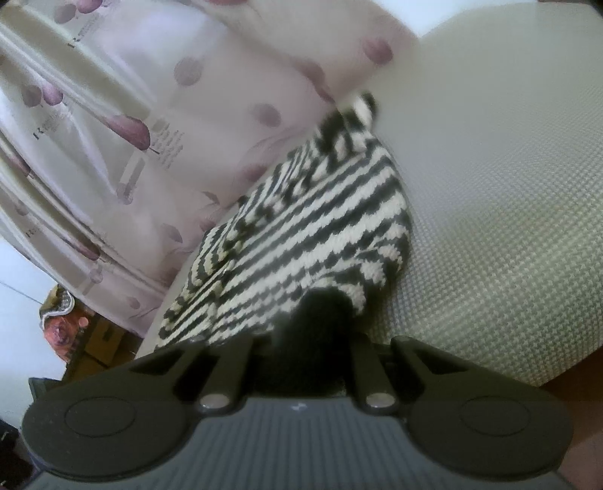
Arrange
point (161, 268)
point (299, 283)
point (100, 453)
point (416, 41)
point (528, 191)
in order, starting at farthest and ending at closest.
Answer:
point (161, 268) → point (416, 41) → point (299, 283) → point (528, 191) → point (100, 453)

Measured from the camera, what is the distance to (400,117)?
0.27 m

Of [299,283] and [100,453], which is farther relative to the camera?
[299,283]

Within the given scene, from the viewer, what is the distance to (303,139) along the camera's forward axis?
63.8 cm

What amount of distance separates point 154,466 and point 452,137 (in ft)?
0.75

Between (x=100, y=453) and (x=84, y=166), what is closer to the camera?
(x=100, y=453)

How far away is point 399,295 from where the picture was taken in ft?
0.44

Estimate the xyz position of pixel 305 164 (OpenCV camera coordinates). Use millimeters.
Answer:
(9, -109, 344)

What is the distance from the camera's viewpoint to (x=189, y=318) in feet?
1.26

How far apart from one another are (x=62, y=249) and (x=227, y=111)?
1.08m

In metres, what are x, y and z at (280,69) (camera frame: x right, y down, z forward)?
(-0.041, -0.412, 0.541)

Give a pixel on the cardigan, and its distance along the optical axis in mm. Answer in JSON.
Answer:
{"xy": [302, 234], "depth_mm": 251}

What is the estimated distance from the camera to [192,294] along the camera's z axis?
18.01 inches

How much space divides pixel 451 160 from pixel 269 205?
0.25 m

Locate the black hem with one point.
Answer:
[320,313]

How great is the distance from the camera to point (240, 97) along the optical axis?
0.59 m

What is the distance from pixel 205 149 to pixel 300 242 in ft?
1.80

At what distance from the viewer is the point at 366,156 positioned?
9.51 inches

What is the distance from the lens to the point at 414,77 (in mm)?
311
